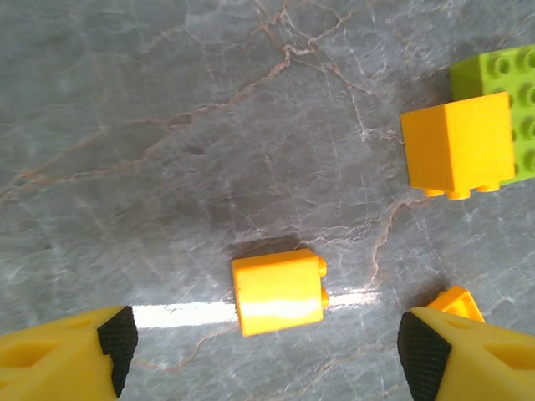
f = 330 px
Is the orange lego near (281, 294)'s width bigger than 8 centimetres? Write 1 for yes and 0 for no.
0
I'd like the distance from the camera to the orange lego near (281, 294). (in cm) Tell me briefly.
Roughly 14.7 centimetres from the viewpoint.
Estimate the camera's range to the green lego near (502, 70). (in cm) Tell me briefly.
Maybe 15.2 centimetres.
